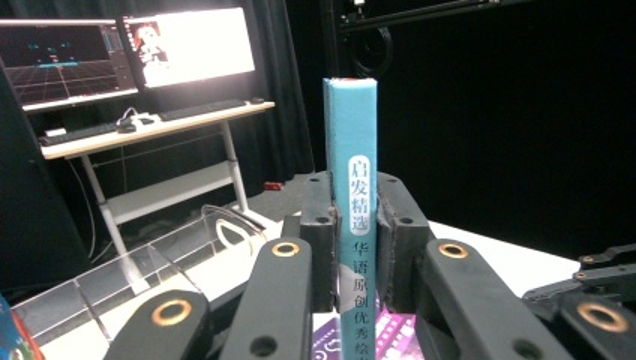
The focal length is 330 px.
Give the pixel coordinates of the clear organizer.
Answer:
[141, 263]

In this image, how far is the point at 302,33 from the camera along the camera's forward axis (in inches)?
57.57

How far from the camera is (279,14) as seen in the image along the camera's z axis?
7.979 feet

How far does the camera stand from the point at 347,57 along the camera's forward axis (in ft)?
5.169

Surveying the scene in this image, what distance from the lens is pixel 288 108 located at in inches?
104.13

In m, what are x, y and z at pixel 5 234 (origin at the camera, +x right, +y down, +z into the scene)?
(-1.356, 0.233, 1.400)

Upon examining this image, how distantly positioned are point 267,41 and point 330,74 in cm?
108.3

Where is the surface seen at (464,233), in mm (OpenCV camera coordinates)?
(248, 90, 555)

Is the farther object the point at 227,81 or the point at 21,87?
the point at 227,81

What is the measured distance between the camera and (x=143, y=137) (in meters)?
1.374

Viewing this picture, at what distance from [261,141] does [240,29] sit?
0.872 metres

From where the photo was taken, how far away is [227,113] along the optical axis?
1640 mm

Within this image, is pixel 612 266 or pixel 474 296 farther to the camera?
pixel 612 266

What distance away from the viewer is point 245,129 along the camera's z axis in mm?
2394

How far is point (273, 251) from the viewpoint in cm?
7.2

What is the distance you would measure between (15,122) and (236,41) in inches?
43.41

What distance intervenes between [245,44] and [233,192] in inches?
40.68

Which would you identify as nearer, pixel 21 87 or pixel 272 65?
pixel 21 87
